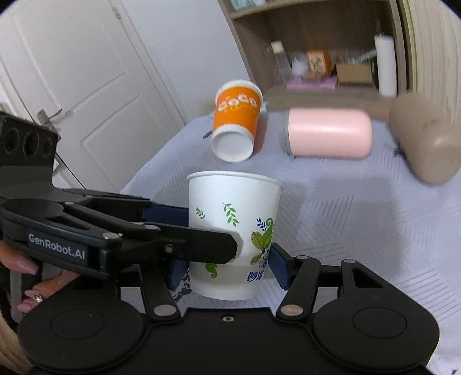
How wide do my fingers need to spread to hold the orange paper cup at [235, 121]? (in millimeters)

roughly 67 millimeters

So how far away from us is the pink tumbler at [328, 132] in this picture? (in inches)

Close to 8.6 inches.

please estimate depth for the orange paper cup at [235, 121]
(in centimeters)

About 28.4 centimeters.

